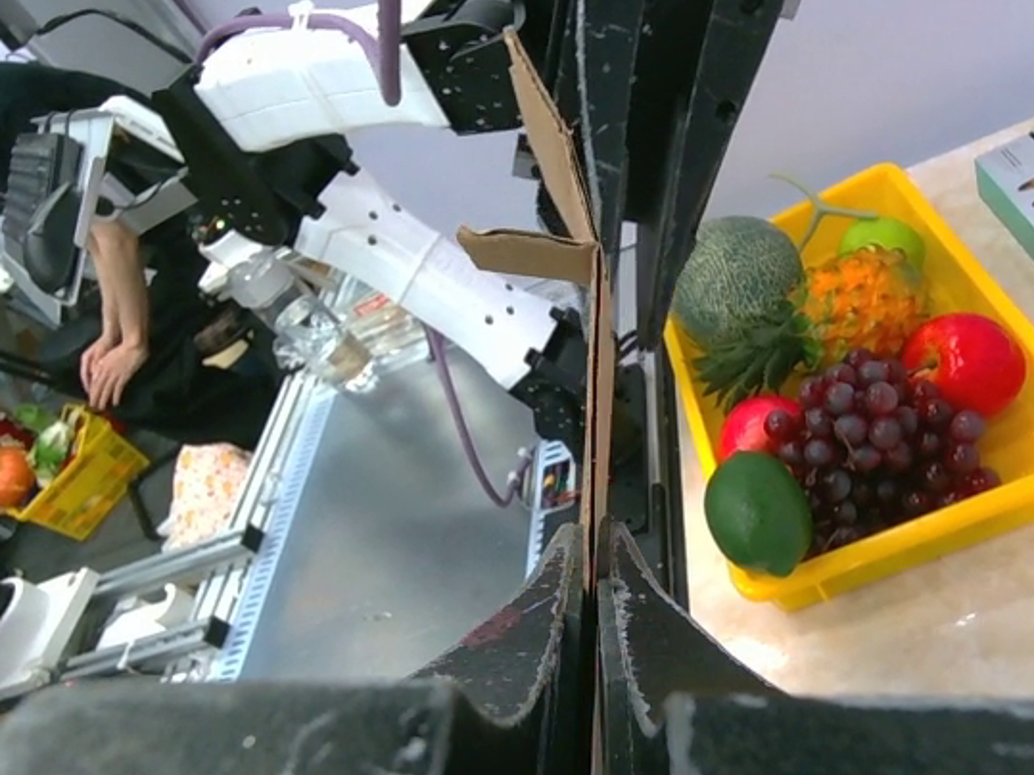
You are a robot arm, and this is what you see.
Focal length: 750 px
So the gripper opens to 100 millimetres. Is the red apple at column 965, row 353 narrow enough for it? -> Yes.
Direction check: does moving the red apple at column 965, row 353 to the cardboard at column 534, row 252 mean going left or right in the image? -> Left.
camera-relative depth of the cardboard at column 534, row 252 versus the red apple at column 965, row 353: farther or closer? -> Closer.
